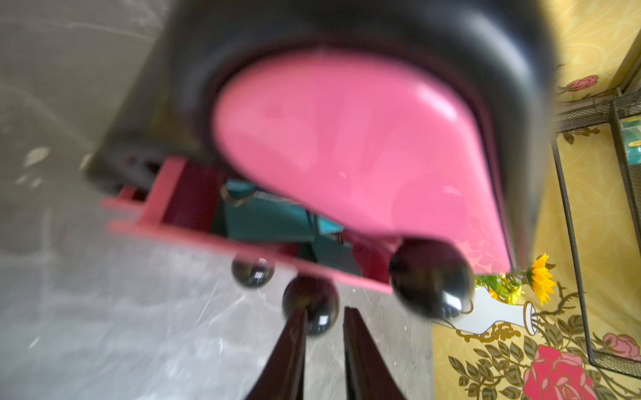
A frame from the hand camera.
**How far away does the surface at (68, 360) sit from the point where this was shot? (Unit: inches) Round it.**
around 4 inches

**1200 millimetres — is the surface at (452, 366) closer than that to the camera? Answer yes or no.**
yes

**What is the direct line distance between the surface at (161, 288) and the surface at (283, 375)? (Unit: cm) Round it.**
around 13 centimetres

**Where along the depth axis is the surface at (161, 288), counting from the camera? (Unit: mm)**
around 145 millimetres

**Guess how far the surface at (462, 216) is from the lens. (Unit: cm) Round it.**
around 6 centimetres

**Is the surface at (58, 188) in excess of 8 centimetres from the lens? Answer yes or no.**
yes

